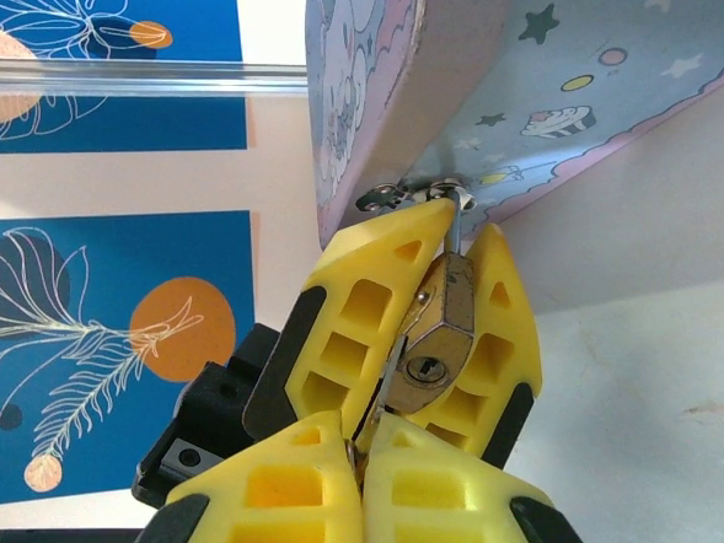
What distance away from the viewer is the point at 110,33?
0.715 meters

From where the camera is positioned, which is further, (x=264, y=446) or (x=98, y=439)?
(x=98, y=439)

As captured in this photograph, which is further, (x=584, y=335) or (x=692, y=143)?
(x=584, y=335)

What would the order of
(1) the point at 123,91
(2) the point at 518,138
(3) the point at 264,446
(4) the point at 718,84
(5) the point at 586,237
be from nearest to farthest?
(3) the point at 264,446 < (4) the point at 718,84 < (2) the point at 518,138 < (5) the point at 586,237 < (1) the point at 123,91

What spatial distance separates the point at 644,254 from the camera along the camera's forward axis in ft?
0.430

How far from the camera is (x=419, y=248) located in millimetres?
110

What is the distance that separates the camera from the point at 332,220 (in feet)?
0.593

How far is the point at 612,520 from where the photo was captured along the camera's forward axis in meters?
0.149

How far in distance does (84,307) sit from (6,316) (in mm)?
110

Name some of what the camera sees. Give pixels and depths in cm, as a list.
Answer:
- key (384,387): 10.9 cm
- padlock (436,344): 9.7 cm

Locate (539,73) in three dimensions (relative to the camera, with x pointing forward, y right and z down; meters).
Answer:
(0.100, 0.037, -0.041)

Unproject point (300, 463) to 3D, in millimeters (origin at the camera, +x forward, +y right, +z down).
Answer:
(73, -9, 29)

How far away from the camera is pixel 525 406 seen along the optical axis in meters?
0.113

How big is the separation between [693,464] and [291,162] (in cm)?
77.6

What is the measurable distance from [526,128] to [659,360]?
0.070 metres

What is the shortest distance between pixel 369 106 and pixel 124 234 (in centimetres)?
74.6

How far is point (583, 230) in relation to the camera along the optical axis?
15.7cm

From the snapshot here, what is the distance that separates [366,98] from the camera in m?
0.121
